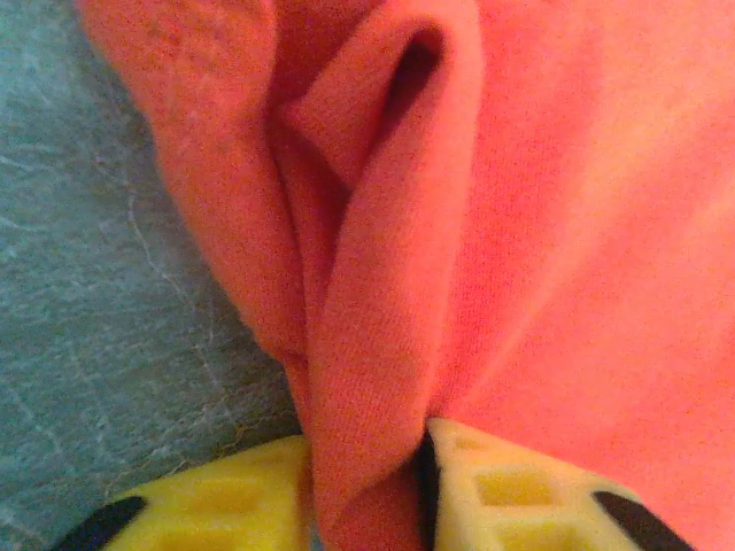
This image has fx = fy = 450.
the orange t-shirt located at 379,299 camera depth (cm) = 8
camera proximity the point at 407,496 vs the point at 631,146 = point at 407,496
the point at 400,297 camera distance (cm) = 8
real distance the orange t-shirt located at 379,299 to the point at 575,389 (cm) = 7
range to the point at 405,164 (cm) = 7
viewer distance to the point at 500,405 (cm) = 11
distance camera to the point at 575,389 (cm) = 12
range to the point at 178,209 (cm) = 7
